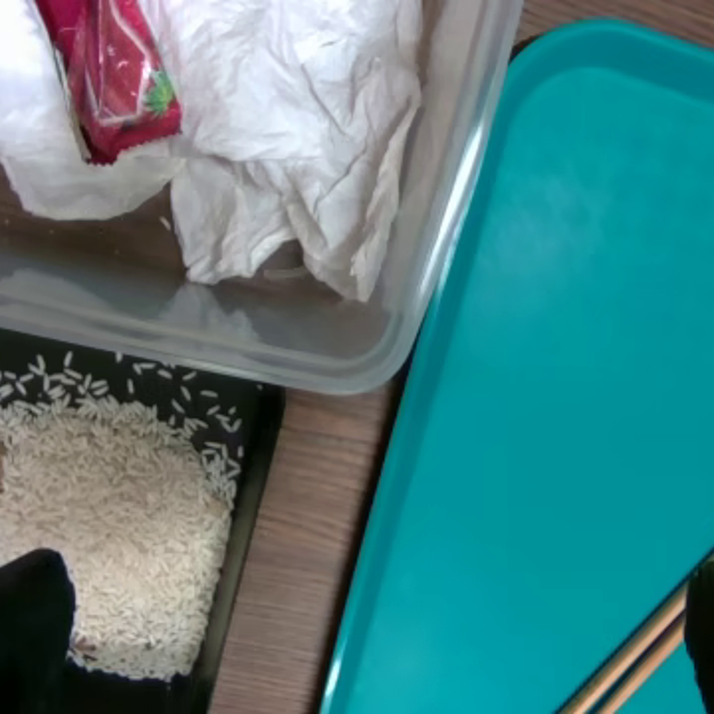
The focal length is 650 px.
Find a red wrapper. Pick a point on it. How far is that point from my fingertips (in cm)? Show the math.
Where the fingertips would meet: at (376, 586), depth ~ 9.5 cm
Red wrapper: at (127, 110), depth ~ 21.9 cm
Ahead = object depth - fingertip depth = 21.9 - 9.5 = 12.4 cm
Right of the fingertips ~ -8.6 cm
Down from the fingertips ~ -11.9 cm
Distance = sqrt(ahead**2 + right**2 + down**2) = sqrt(12.4**2 + (-8.6)**2 + (-11.9)**2) = 19.2 cm
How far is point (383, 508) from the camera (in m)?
0.29
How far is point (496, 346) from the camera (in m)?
0.28
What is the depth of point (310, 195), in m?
0.23
